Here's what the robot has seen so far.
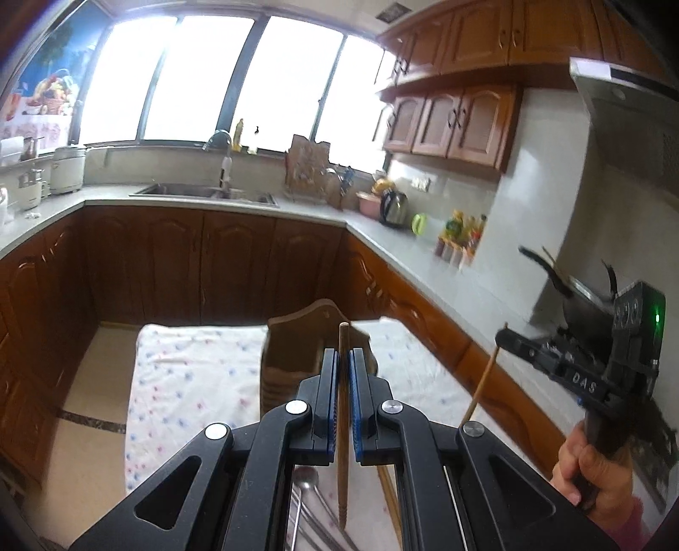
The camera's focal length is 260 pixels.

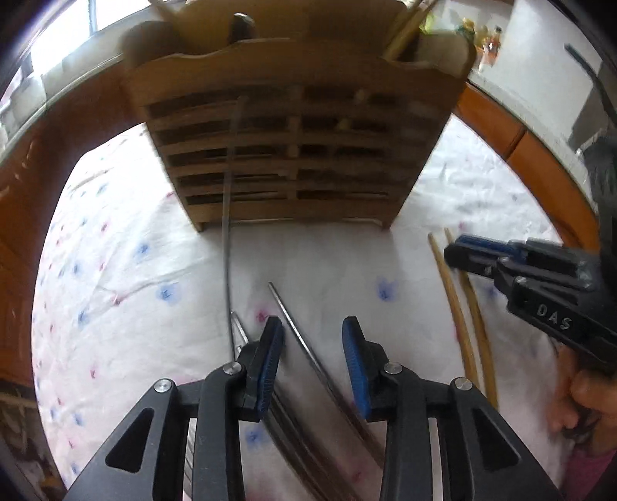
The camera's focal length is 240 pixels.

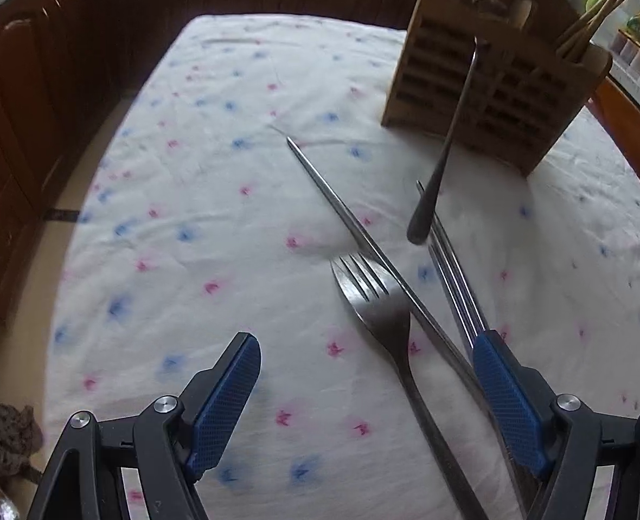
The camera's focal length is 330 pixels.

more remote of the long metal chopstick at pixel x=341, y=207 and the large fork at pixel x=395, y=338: long metal chopstick
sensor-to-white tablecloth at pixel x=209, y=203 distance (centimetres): 16.8
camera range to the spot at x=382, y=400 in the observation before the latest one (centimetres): 6.9
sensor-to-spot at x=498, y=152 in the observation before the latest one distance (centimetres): 33.2
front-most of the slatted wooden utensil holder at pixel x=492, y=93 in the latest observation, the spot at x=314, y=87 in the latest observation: slatted wooden utensil holder at pixel x=492, y=93 in the latest observation
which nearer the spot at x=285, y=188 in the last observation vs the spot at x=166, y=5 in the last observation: spot at x=285, y=188 in the last observation
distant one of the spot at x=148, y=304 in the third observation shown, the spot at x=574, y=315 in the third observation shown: spot at x=574, y=315 in the third observation shown
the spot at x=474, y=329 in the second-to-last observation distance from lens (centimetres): 12.1
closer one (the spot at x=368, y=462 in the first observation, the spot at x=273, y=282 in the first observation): spot at x=368, y=462 in the first observation
